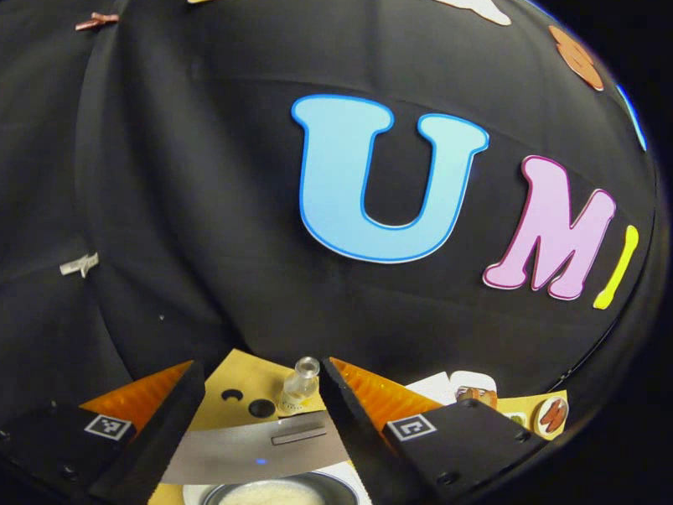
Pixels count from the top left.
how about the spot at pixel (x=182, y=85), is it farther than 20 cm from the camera Yes.
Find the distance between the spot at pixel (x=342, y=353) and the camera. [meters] Around 0.575 m.
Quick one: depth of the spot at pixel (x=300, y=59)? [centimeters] Somewhere near 33.4 cm.
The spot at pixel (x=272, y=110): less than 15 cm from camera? No.
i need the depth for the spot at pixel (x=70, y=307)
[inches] Maybe 15.4 in.
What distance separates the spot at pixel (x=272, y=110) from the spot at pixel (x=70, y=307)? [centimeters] Approximately 68.1 cm.
